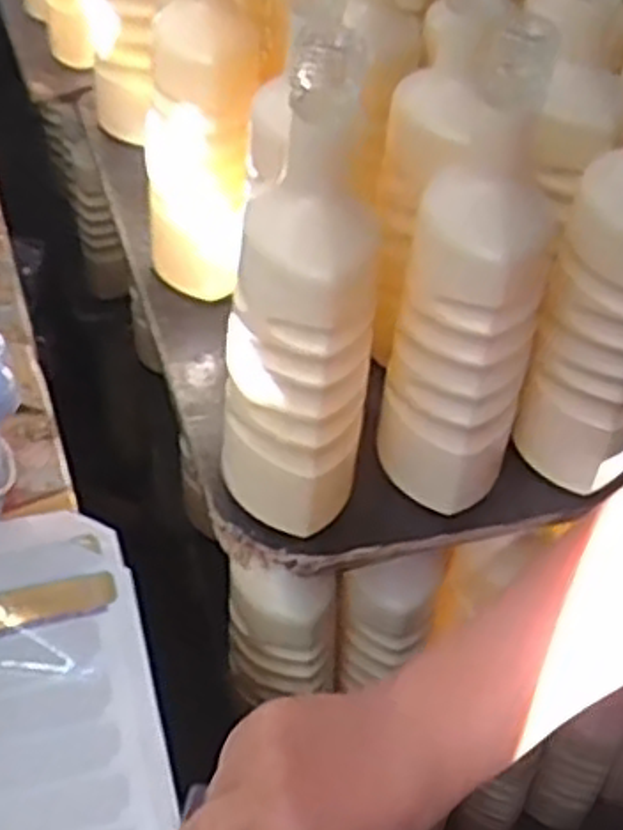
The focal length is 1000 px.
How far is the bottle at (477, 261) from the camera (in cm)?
51.8
